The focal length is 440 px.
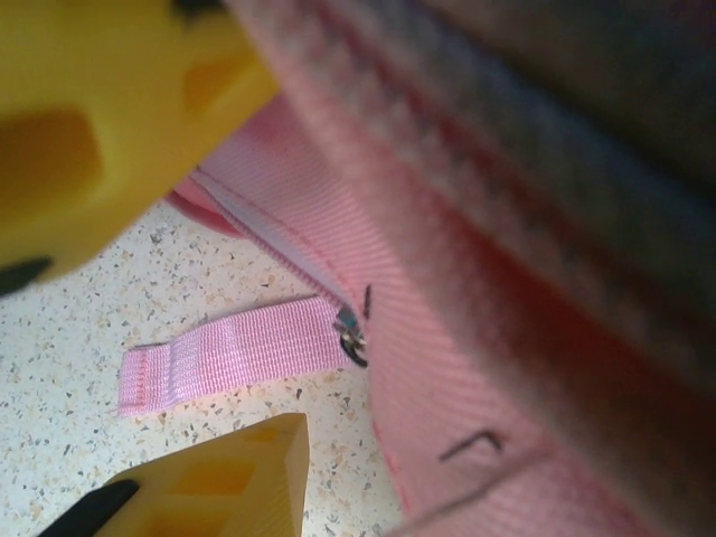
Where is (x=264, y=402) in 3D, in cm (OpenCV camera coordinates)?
(-3.3, 4.5, 15.4)

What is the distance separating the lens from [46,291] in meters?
0.21

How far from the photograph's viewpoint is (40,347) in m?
0.20

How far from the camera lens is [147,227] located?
0.654ft

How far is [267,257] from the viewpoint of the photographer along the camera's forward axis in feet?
0.57

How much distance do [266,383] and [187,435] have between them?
0.120 feet

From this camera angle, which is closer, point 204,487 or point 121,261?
point 204,487

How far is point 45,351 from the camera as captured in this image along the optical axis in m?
0.20

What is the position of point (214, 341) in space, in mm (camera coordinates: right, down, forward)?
(-56, 26, 168)

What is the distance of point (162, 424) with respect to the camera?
16.4 centimetres

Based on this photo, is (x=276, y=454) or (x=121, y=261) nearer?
(x=276, y=454)

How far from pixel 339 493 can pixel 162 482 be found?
3.36 inches

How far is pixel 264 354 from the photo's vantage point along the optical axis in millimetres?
160

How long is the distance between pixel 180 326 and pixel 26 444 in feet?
0.28

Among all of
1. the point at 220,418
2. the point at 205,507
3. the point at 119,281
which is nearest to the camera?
the point at 205,507

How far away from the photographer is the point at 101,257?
0.664 ft

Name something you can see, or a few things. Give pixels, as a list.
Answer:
- bag (514, 335)

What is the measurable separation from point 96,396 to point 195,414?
0.05m
